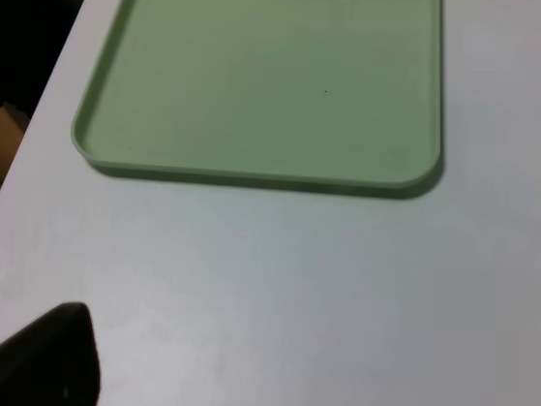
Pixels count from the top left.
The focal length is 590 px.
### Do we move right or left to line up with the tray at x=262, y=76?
left

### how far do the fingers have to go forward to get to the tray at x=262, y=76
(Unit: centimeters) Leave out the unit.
35.2

